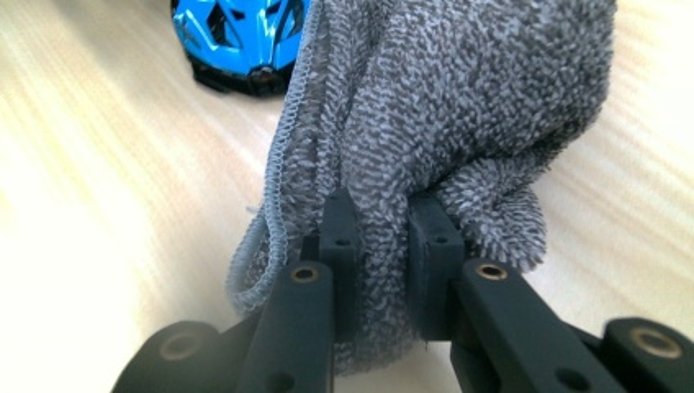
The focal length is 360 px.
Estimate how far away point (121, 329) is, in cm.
12.2
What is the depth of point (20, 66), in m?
0.167
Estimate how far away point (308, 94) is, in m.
0.097
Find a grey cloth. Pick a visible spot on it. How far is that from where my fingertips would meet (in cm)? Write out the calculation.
Where the fingertips would meet: at (374, 217), depth ≈ 11.2 cm
Grey cloth: at (459, 107), depth ≈ 7.9 cm
Forward = object depth − fingertip depth = 7.9 − 11.2 = -3.3 cm
Right of the fingertips ≈ 1.6 cm
Down from the fingertips ≈ -2.6 cm
Straight-line distance = √(forward² + right² + down²) = √((-3.3)² + 1.6² + (-2.6)²) = 4.5 cm
